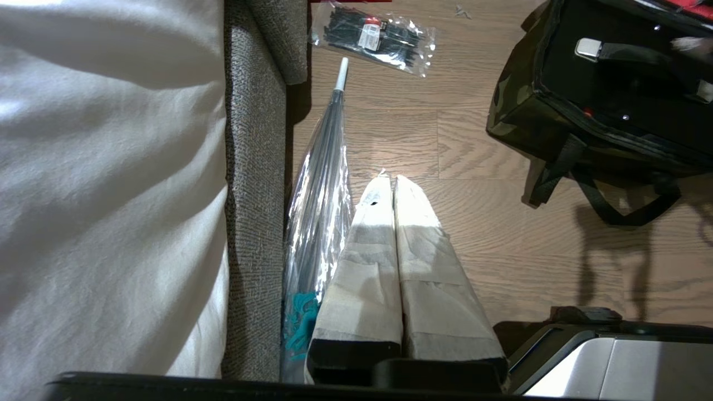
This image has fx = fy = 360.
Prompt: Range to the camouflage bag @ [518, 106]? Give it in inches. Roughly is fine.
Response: 22

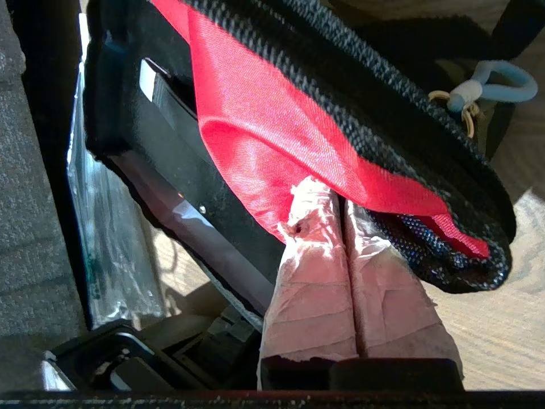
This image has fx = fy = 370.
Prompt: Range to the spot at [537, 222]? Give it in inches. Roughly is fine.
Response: 11

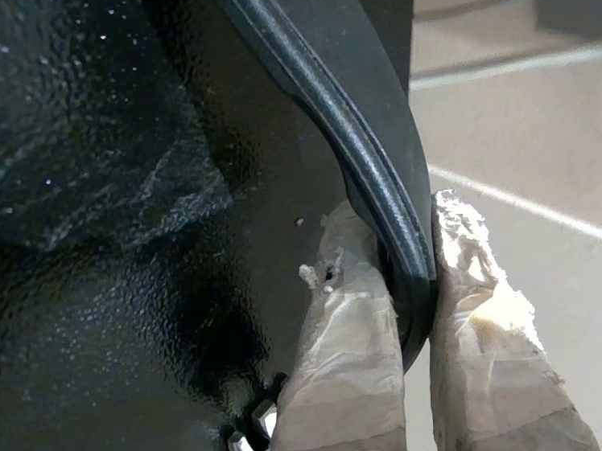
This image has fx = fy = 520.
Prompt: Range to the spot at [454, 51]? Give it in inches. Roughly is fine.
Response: 13

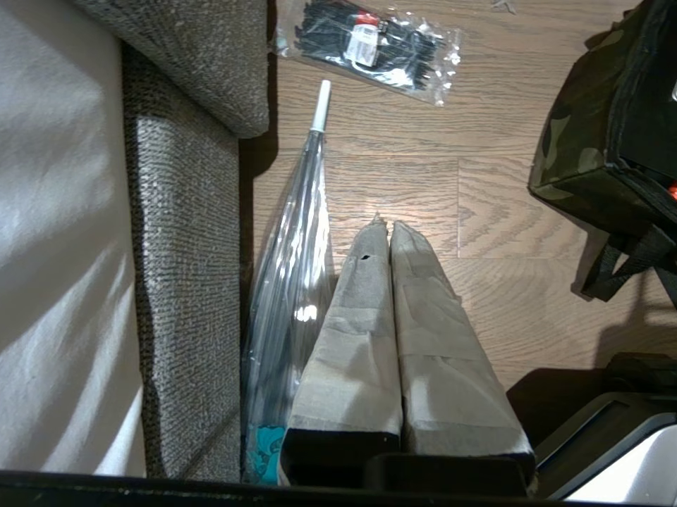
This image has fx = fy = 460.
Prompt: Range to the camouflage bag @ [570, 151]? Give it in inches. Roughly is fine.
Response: 20

